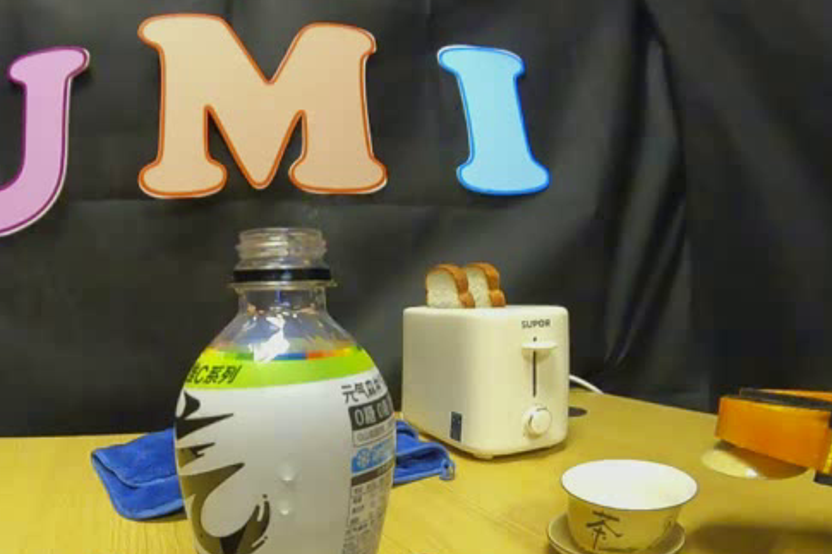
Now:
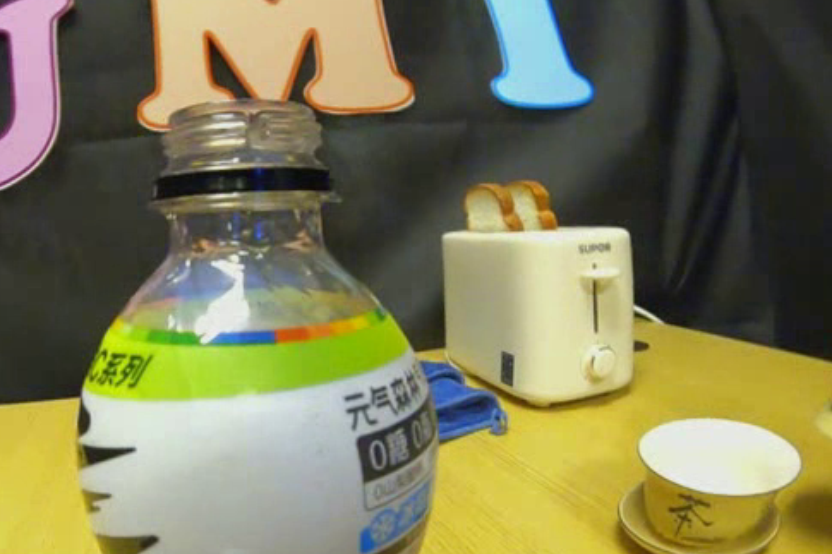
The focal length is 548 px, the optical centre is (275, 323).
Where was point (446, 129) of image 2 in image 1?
[414, 211]
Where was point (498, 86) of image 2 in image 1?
[463, 172]
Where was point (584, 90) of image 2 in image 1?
[540, 177]
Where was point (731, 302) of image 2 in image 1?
[668, 372]
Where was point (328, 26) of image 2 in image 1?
[316, 109]
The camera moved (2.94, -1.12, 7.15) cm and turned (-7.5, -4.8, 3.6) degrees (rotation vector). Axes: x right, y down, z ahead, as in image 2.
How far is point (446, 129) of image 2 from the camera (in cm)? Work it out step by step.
In image 1: (414, 211)
Lens distortion: too large to triangulate
Depth ≈ 79.3 cm
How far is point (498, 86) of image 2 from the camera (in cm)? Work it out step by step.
In image 1: (463, 172)
Lens distortion: too large to triangulate
Depth ≈ 78.8 cm
